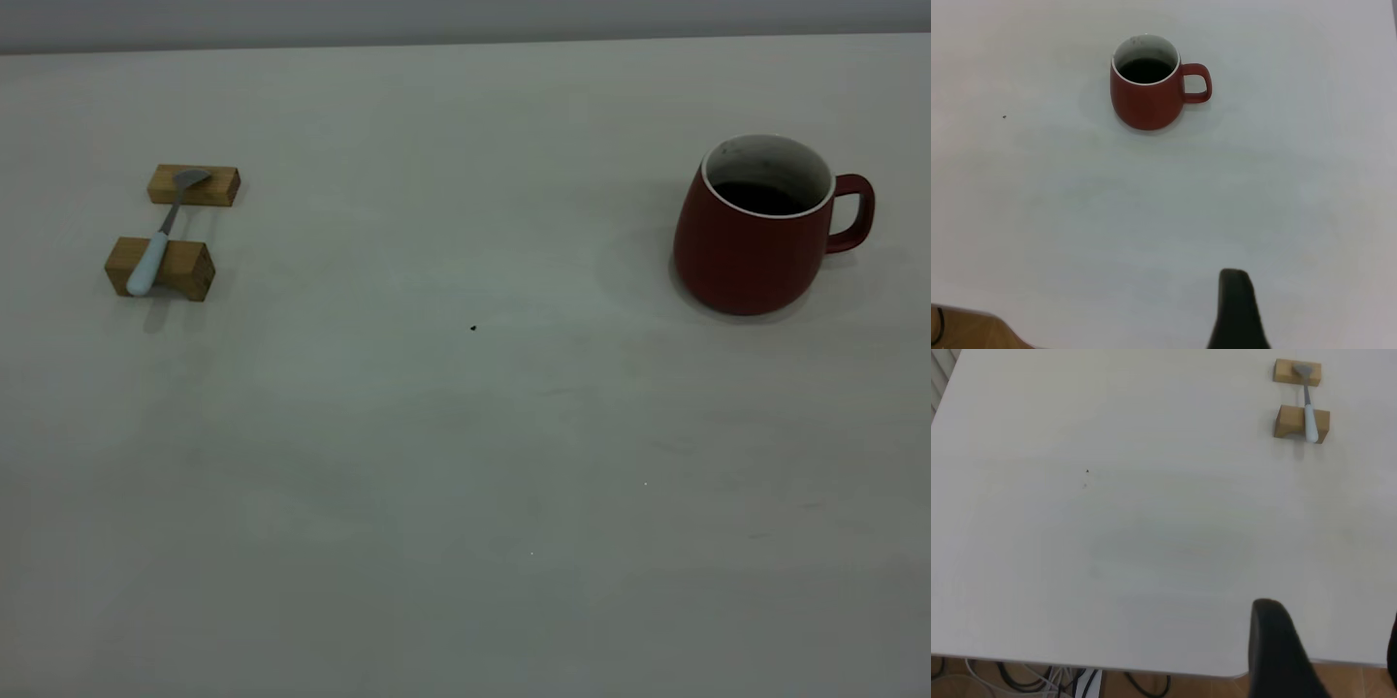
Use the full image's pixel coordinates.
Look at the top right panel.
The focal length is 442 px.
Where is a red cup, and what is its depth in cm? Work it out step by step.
Pixel: (1148, 91)
Edge pixels: (1129, 39), (1177, 116)
Span in pixels = √((1177 − 1129)² + (116 − 39)²) = 91 px
Real span ≈ 11.1 cm
Distance = focal length × real span ÷ span in pixels = 442 × 11.1 ÷ 91 = 53.9 cm
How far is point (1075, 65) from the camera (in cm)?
63.6
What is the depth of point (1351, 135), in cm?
58.6
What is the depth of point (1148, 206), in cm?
53.0
